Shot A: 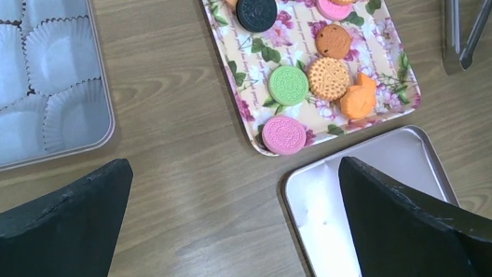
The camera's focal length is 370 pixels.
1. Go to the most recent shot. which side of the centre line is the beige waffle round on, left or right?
right
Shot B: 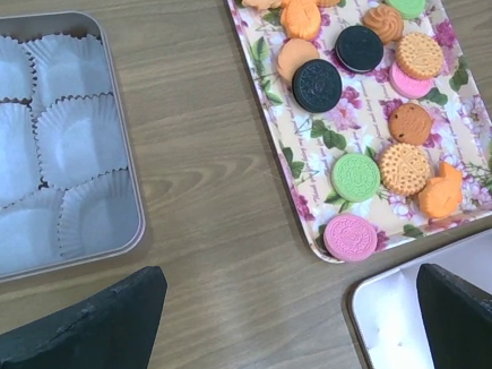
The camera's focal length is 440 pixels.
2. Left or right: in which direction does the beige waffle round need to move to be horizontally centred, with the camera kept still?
left
